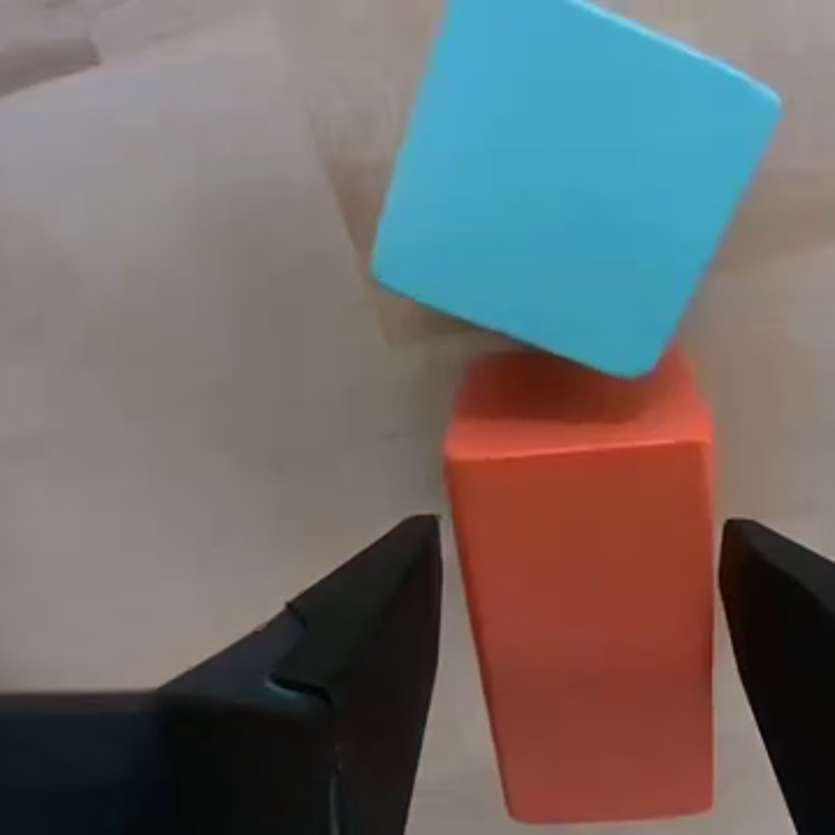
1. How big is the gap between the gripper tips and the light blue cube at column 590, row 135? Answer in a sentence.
The distance from the fingertips to the light blue cube at column 590, row 135 is 0.063 meters.
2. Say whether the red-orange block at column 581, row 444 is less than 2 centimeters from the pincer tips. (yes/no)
no
